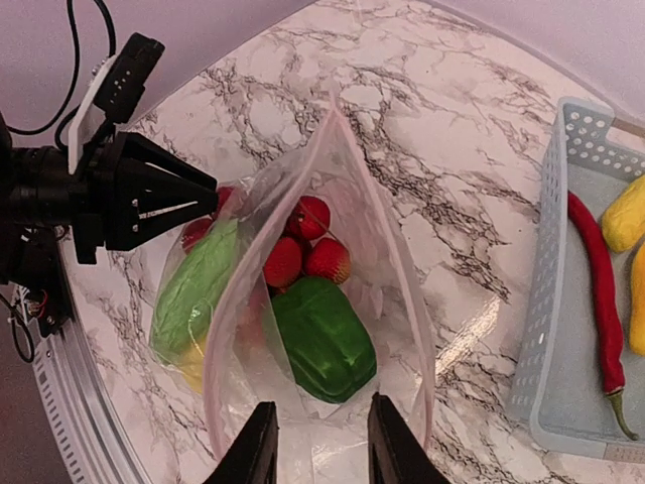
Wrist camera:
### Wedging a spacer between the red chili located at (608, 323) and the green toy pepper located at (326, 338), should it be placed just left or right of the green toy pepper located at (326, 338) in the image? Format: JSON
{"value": "right"}

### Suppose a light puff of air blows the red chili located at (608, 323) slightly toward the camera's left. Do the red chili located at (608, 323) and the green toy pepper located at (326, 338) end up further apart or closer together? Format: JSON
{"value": "closer together"}

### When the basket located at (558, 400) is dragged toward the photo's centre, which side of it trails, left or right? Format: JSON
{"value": "right"}

